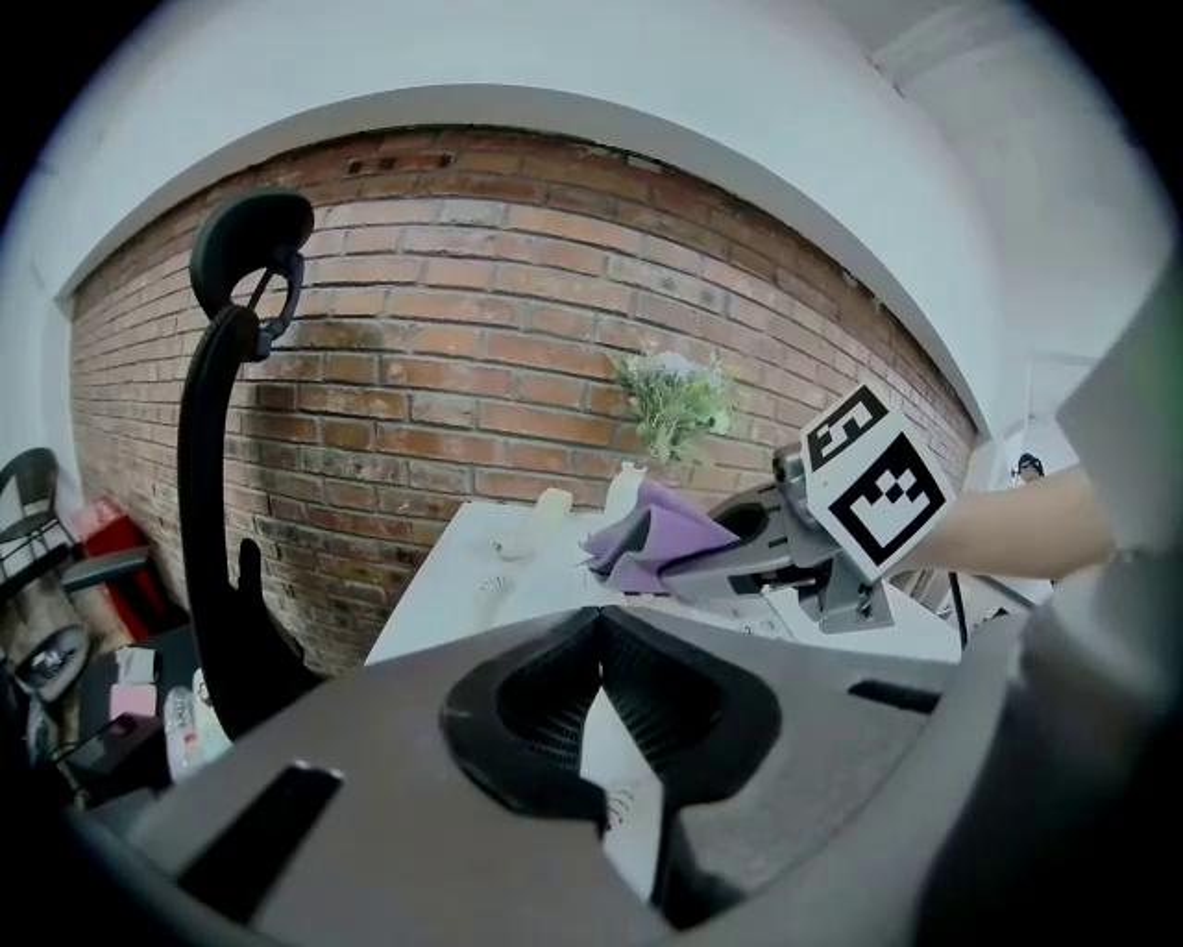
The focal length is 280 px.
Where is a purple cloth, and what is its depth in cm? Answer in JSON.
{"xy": [662, 531], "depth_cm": 19.1}
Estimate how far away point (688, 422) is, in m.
0.398
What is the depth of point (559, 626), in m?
0.092
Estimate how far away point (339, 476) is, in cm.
42.5
